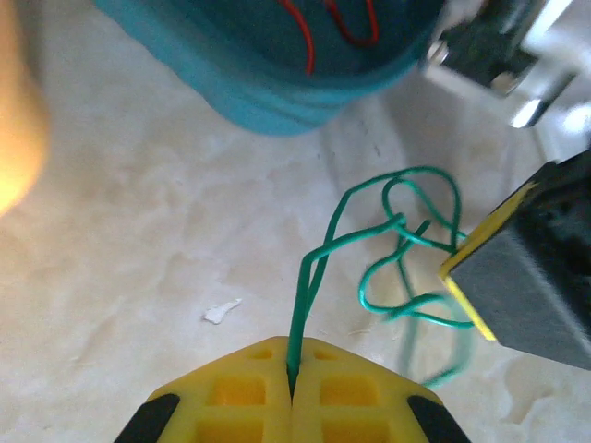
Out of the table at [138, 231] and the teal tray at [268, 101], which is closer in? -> The teal tray
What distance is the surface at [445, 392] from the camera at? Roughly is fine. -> 7 inches
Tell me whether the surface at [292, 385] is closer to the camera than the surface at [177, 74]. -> Yes
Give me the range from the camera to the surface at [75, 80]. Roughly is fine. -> 6 inches
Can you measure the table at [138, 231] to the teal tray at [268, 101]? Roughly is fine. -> 3 inches
